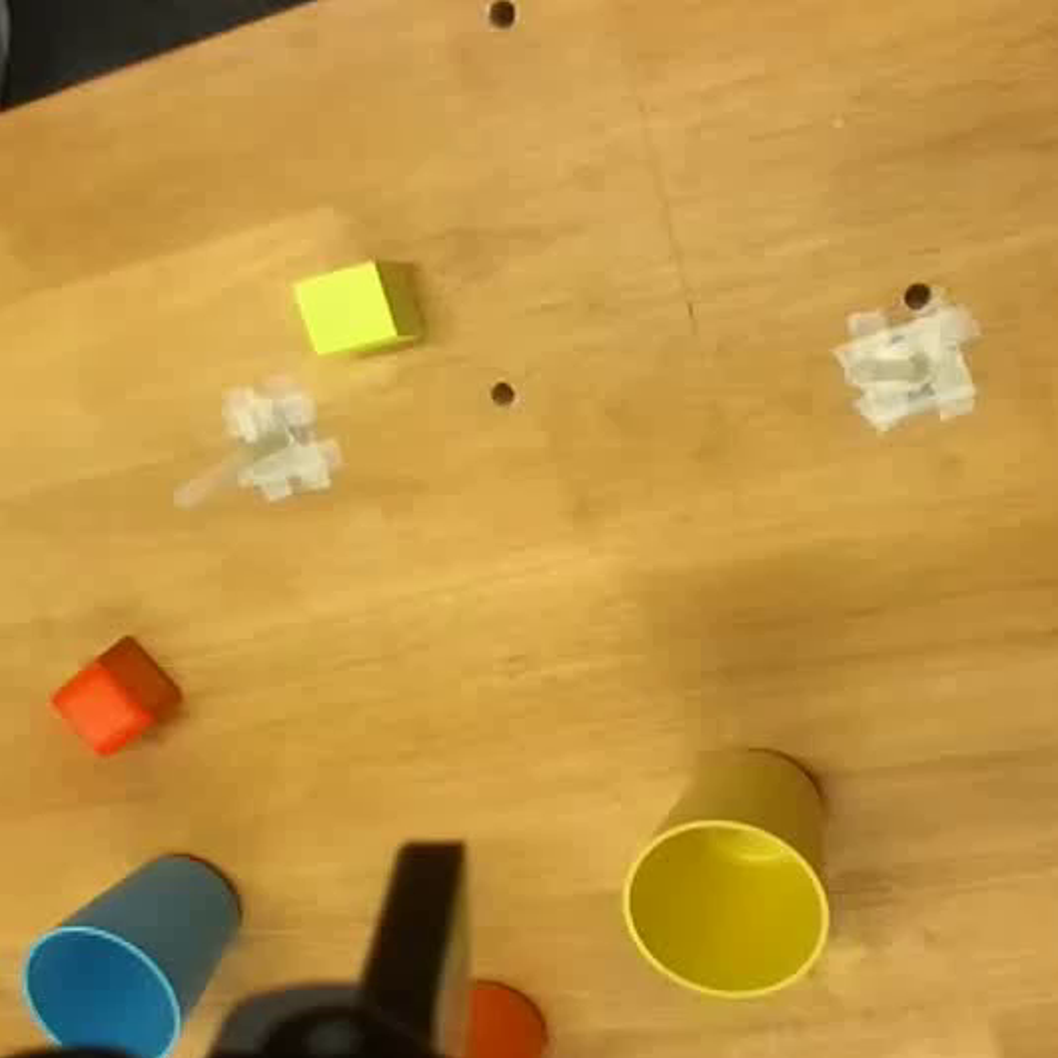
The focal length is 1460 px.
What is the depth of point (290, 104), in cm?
54.1
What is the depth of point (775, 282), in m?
0.525
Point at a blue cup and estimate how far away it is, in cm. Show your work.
Pixel: (124, 961)
Opposite edges: (68, 918), (202, 993)
Span in pixels = √((202 − 68)² + (993 − 918)²) = 154 px
Actual span ≈ 6.7 cm
Depth = focal length × actual span ÷ span in pixels = 1460 × 6.7 ÷ 154 = 63.5 cm
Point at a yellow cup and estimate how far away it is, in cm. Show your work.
Pixel: (727, 901)
Opposite edges: (726, 751), (726, 995)
Span in pixels = 995 − 751 = 244 px
Actual span ≈ 9.7 cm
Depth = focal length × actual span ÷ span in pixels = 1460 × 9.7 ÷ 244 = 58.0 cm
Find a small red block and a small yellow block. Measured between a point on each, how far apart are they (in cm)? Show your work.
Small red block: at (116, 695), depth ≈ 64.0 cm
Small yellow block: at (356, 302), depth ≈ 53.5 cm
Difference in the image plane ≈ 18.6 cm
Depth difference = 64.0 − 53.5 = 10.5 cm
Distance = √(difference in the image plane² + depth difference²) = √(18.6² + 10.5²) = 21.4 cm
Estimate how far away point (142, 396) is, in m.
0.608
